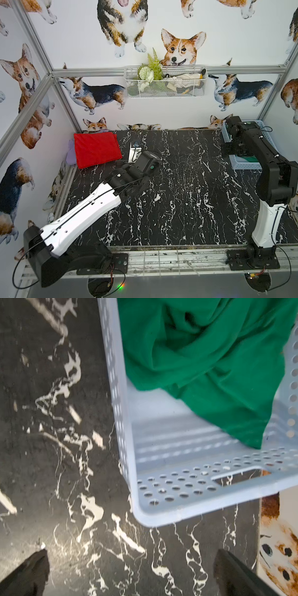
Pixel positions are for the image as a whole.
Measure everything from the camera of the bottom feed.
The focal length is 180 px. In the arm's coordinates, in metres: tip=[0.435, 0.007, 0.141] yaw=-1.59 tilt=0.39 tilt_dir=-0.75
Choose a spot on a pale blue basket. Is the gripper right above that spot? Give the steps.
Pale blue basket: pixel (177, 487)
Spot straight below the gripper: (106, 485)
Offset right in the picture ≈ 0.068 m
Offset up in the picture ≈ 0.007 m
Picture right, in the arm's axes = (cos(yaw), sin(yaw)) = (cos(-1.59), sin(-1.59)) = (-0.019, -1.000)
Picture up, in the arm's axes = (-sin(yaw), cos(yaw)) = (1.000, -0.019)
Move = offset right × picture right + offset up × picture up = 0.068 × (-0.019, -1.000) + 0.007 × (1.000, -0.019) = (0.006, -0.068) m
Target = tip + move = (0.435, 0.007) + (0.006, -0.068) = (0.441, -0.061) m
Length of the move = √(0.006² + (-0.068)²) = 0.068 m
Lined up (within 0.02 m)? 0.068 ≥ 0.02, so no
